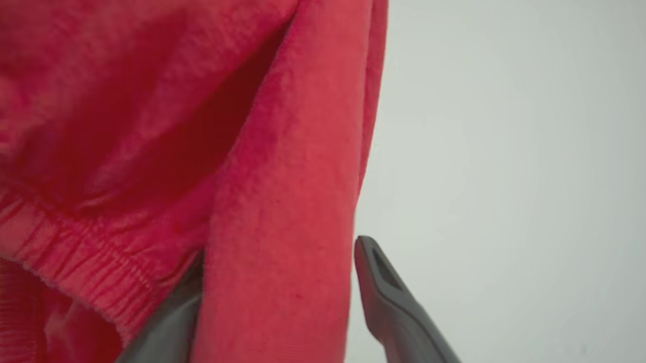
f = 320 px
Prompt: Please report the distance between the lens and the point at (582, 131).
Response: 487 millimeters

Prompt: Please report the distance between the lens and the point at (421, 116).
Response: 595 millimeters

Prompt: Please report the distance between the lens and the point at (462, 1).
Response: 588 millimeters

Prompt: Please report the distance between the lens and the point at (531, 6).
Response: 536 millimeters

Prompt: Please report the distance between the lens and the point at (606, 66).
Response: 481 millimeters

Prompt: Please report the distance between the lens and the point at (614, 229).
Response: 454 millimeters

